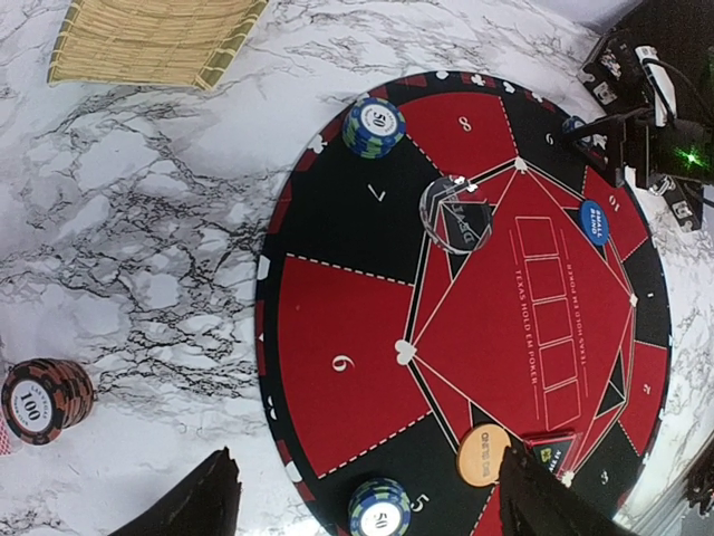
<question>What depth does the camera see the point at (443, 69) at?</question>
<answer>Depth: 313 mm.</answer>
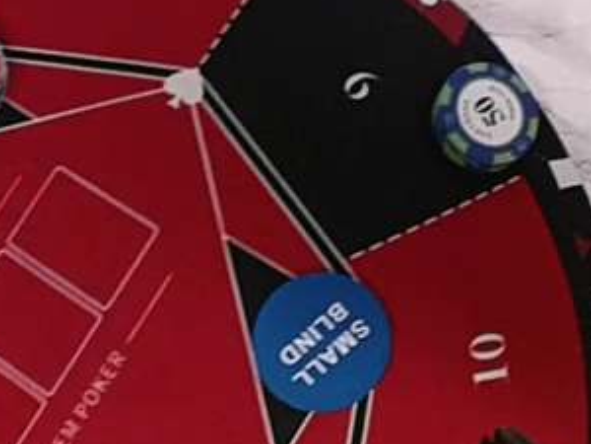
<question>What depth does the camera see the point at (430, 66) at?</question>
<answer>Depth: 263 mm.</answer>
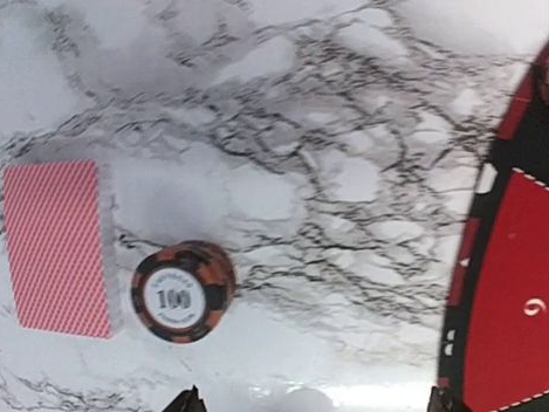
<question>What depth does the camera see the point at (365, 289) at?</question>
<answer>Depth: 184 mm.</answer>
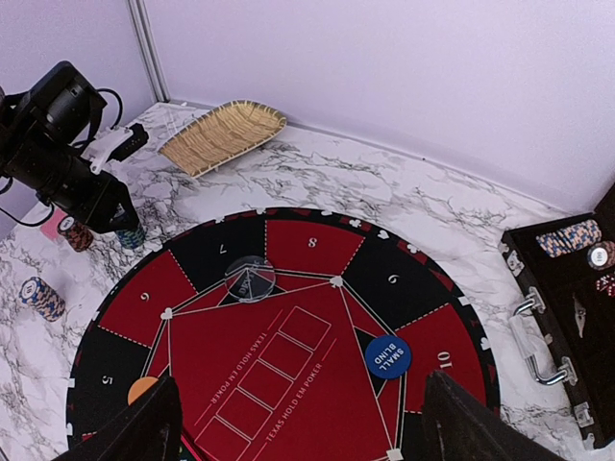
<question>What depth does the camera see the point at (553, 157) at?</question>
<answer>Depth: 405 mm.</answer>
